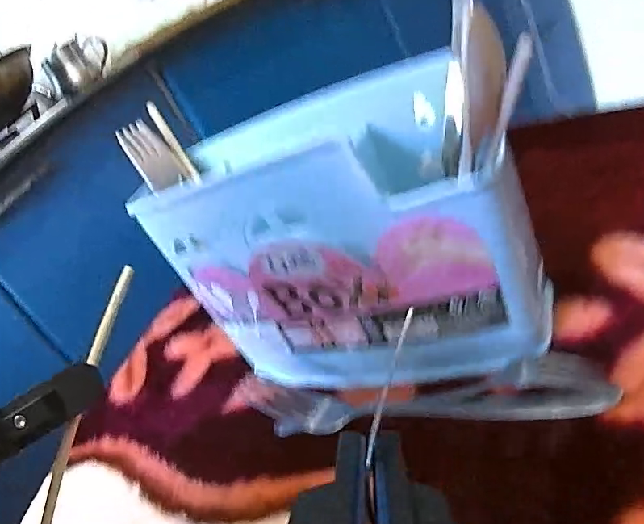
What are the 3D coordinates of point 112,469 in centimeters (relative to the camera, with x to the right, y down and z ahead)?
(-14.7, 13.7, 29.6)

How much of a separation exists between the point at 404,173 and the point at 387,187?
0.012m

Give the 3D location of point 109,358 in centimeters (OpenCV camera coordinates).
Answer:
(-34.9, 14.9, 74.4)

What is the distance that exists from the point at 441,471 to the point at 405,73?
180 millimetres

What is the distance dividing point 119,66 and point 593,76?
143.0 centimetres

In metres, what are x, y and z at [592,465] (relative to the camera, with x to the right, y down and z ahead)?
(0.105, 0.077, 0.160)

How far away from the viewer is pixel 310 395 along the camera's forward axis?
280 mm

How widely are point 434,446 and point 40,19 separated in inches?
49.60

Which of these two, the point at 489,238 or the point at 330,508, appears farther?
the point at 489,238

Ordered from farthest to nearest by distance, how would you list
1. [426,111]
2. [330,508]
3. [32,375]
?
[32,375], [426,111], [330,508]

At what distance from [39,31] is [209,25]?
1.922 feet

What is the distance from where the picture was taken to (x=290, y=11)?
0.802 metres

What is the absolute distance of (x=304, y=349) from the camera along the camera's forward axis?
27.2cm

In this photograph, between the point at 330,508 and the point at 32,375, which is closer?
the point at 330,508

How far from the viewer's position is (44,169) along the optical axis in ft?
2.081

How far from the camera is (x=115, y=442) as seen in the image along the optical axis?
321mm

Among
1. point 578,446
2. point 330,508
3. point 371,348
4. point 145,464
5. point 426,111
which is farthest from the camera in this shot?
point 145,464

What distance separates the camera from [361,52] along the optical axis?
2.968 feet

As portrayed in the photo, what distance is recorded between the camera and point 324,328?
252mm

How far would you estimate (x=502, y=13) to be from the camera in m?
1.095

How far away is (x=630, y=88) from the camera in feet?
4.262

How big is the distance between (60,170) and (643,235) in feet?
2.342

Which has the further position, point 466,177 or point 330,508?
point 466,177
